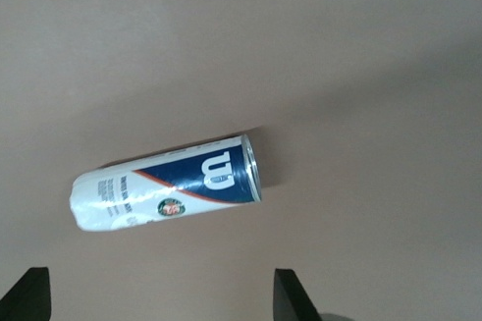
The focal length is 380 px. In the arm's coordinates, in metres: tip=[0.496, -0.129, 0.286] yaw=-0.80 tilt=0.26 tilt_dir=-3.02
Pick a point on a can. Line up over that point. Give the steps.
Can: at (212, 176)
Where the gripper would land: (216, 127)
Offset right in the picture ~ 0.003 m
Offset up in the picture ~ -0.032 m
Picture right, in the arm's axes = (cos(yaw), sin(yaw)) = (cos(-0.80), sin(-0.80)) = (0.697, -0.717)
Picture up, in the arm's axes = (-sin(yaw), cos(yaw)) = (0.717, 0.697)
Move = offset right * picture right + offset up * picture up = 0.003 * (0.697, -0.717) + (-0.032) * (0.717, 0.697) = (-0.021, -0.024) m
Target = tip + move = (0.496, -0.129) + (-0.021, -0.024) = (0.475, -0.153) m
Distance to move = sqrt((-0.021)**2 + (-0.024)**2) = 0.032 m
Already lined up (within 0.02 m)? 0.032 >= 0.02, so no
